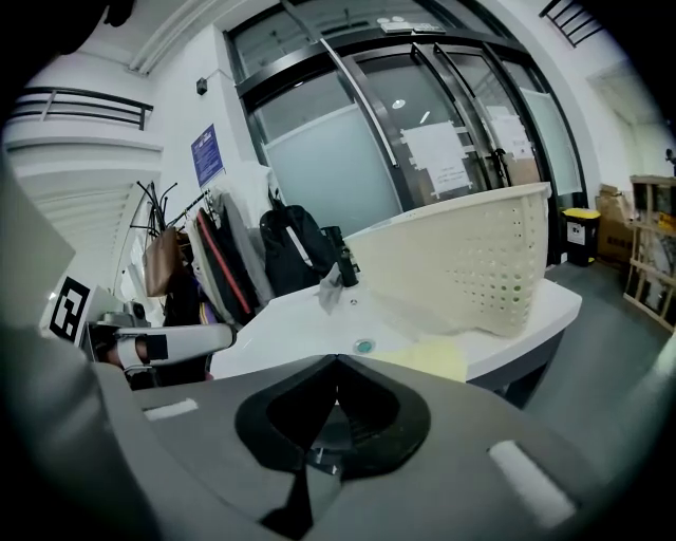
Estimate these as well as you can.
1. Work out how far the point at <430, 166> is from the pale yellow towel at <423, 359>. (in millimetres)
Roughly 1360 millimeters
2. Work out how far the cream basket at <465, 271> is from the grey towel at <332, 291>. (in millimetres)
Roughly 345 millimeters
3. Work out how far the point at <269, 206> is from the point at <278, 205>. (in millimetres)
Roughly 47 millimeters
